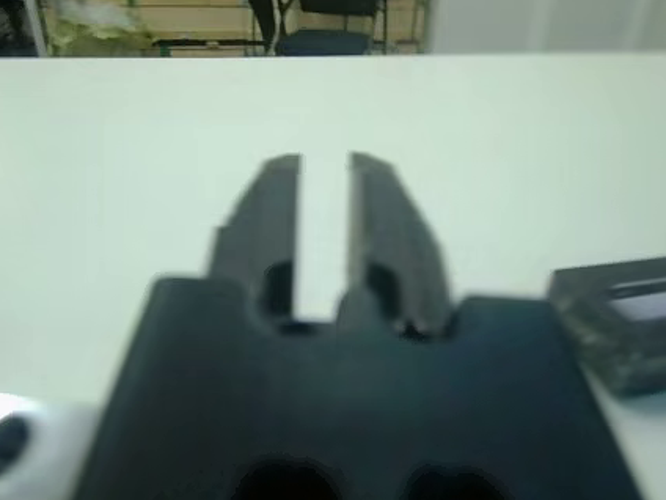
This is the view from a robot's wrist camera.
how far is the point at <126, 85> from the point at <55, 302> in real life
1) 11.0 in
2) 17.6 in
2)

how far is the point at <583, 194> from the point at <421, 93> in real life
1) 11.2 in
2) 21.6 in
1)

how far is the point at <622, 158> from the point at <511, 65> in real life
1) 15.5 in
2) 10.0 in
1)

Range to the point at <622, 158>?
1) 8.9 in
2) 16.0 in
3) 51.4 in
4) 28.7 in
2)

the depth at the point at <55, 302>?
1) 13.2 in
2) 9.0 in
2)

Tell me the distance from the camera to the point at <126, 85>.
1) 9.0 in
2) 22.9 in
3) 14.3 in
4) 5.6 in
2)

